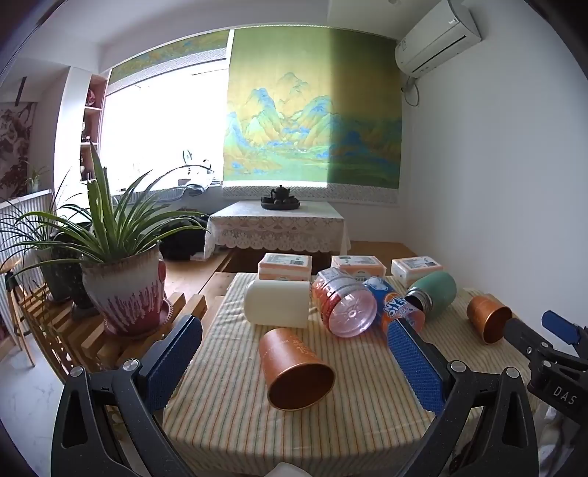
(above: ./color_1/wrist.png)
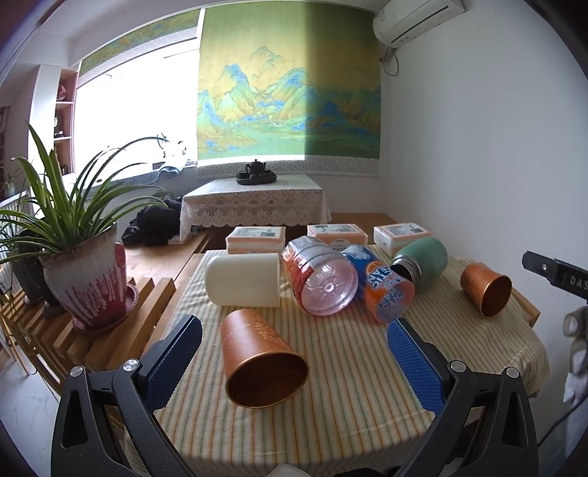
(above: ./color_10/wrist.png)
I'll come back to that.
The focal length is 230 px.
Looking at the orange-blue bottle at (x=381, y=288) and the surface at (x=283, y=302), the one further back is the surface at (x=283, y=302).
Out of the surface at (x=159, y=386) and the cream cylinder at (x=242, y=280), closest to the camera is the surface at (x=159, y=386).
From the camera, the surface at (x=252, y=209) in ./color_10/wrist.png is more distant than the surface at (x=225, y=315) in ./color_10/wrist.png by 0.79 m.
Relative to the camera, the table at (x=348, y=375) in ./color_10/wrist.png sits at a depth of 0.21 m.
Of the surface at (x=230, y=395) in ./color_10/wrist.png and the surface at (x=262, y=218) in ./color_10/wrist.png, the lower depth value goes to the surface at (x=230, y=395) in ./color_10/wrist.png.
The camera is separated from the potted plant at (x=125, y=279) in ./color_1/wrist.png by 0.25 m.
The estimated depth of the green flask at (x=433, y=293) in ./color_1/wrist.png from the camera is 0.33 m.
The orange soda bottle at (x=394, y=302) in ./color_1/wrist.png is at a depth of 0.31 m.
